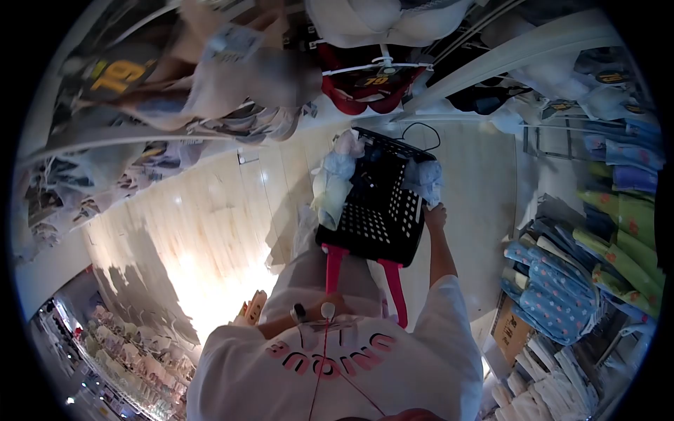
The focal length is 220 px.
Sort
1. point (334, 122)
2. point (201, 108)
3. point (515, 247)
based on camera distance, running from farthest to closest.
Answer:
point (515, 247) > point (334, 122) > point (201, 108)

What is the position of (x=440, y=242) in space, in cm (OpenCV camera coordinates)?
(27.4, 6.7, 55.3)

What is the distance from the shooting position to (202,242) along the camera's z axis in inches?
54.07

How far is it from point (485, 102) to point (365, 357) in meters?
0.771

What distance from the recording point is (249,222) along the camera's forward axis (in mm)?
1345

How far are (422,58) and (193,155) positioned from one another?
76.3 cm

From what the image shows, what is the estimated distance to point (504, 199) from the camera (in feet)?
4.306

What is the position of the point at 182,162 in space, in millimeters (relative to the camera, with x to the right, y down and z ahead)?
(-502, -177, 533)

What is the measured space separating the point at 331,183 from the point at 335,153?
0.118 meters

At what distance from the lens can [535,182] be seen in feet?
3.679

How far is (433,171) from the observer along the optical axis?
78.3cm

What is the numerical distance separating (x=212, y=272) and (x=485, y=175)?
222.2 centimetres

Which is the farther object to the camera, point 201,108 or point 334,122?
point 334,122

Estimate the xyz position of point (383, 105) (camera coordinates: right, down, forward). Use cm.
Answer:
(11.9, -32.0, 54.7)

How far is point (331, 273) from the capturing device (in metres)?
0.632

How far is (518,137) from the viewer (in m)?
1.101

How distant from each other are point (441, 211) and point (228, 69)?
685 millimetres

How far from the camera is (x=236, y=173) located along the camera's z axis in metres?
1.242

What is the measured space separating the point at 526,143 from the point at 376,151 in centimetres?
112.0

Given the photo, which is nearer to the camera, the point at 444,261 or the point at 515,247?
the point at 444,261

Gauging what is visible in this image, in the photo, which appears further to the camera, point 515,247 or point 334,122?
point 515,247

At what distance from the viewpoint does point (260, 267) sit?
4.805 feet

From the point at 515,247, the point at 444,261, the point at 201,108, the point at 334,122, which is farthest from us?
the point at 515,247
